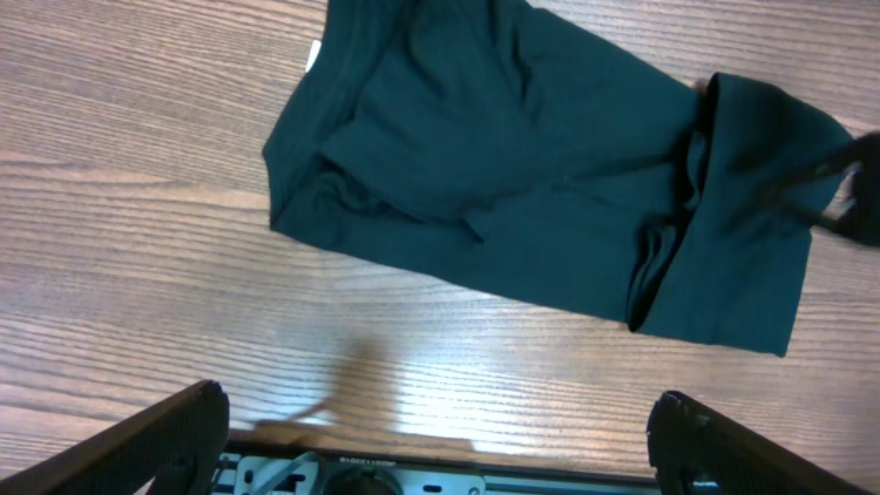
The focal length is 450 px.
1. In this image, how far are the gripper's fingertips from the small white label at (316, 43), in mm?
335 millimeters.
2. fingertips—the black fabric at (497, 158) distance, in mm?
304 millimeters.
